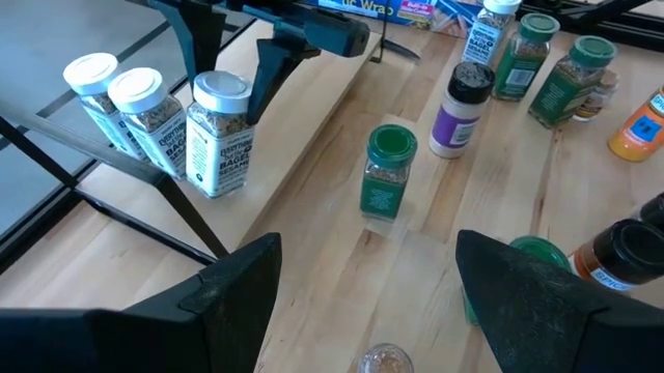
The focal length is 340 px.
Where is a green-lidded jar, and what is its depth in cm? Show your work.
Pixel: (392, 141)
Opposite edges: (365, 165), (408, 177)
Size in the image = √((408 - 365)² + (177 - 165)²) = 45 px
Real size ≈ 4.1 cm
Depth = focal length · real size / size in the image = 340 · 4.1 / 45 = 31.0 cm
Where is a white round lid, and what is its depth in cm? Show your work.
Pixel: (90, 72)
Opposite edges: (67, 82), (117, 66)
Size in the image = √((117 - 67)² + (82 - 66)²) = 52 px
Real size ≈ 4.4 cm
Depth = focal length · real size / size in the image = 340 · 4.4 / 52 = 28.8 cm
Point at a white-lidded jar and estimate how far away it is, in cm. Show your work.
Pixel: (153, 112)
Opposite edges: (136, 136), (181, 106)
Size in the image = √((181 - 136)² + (136 - 106)²) = 54 px
Real size ≈ 5.0 cm
Depth = focal length · real size / size in the image = 340 · 5.0 / 54 = 31.5 cm
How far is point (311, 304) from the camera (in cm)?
32.7
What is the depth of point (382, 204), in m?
0.350
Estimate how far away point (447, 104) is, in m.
0.371
